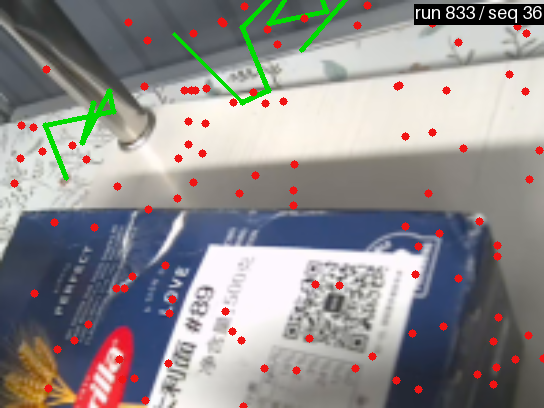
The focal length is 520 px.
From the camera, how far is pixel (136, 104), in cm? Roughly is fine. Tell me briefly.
34 cm.
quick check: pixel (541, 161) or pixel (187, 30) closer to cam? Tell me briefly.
Going with pixel (541, 161).
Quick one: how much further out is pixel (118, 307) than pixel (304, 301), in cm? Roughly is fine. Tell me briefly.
3 cm farther.
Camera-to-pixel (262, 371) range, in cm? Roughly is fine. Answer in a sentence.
Pixel (262, 371) sits about 13 cm away.
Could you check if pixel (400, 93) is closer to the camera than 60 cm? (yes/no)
yes
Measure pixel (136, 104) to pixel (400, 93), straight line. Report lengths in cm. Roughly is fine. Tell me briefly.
~16 cm
